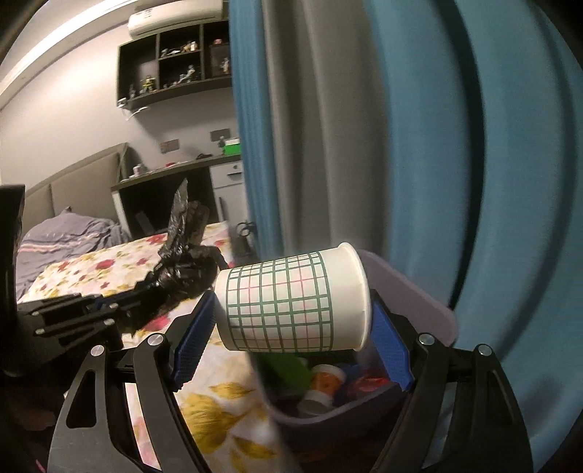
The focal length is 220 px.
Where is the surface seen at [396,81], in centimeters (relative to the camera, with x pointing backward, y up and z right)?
(-20.3, 19.3, 13.1)

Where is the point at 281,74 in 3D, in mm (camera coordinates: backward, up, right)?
(-351, 317, -17)

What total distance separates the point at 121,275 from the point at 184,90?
1.62 m

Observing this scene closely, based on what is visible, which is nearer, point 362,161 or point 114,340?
point 114,340

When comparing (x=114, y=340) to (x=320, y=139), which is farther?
(x=320, y=139)

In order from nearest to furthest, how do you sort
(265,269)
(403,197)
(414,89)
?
(265,269) → (414,89) → (403,197)

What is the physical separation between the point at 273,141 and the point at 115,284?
50.7 centimetres

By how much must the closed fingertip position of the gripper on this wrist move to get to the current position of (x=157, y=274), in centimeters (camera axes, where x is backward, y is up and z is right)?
(-3.5, 0.6, -11.3)

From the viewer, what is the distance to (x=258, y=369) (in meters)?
0.18

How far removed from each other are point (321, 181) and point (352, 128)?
5.34 inches

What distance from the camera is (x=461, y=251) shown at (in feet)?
0.64

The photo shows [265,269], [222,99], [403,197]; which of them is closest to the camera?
[265,269]

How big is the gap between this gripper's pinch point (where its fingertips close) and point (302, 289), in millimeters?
27

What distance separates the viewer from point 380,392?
0.15 metres

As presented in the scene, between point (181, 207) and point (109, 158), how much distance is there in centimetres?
184.3

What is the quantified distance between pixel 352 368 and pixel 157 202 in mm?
1701

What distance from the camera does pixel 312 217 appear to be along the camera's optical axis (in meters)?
0.47

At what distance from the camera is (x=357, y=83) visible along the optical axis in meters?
0.27

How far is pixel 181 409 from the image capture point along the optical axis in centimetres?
17.0

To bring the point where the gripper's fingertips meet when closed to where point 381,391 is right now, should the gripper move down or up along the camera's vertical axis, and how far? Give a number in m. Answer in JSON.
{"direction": "down", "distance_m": 0.094}

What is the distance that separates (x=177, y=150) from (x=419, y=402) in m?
2.06

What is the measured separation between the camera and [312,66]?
1.075 ft

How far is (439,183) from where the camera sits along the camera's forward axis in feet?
0.66

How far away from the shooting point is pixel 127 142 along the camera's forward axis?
56.79 inches

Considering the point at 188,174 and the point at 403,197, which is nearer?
the point at 403,197

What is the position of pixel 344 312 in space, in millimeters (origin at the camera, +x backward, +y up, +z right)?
(-100, -35, 26)

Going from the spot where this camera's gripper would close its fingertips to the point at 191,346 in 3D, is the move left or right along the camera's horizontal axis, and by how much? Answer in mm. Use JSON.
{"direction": "left", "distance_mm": 39}
